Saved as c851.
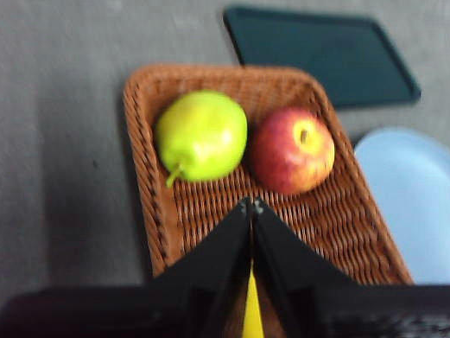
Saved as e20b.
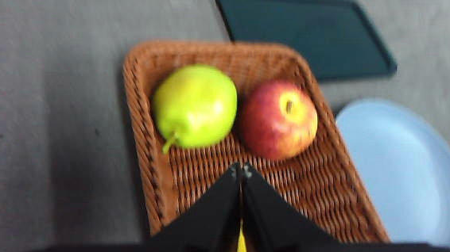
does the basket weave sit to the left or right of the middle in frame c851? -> right
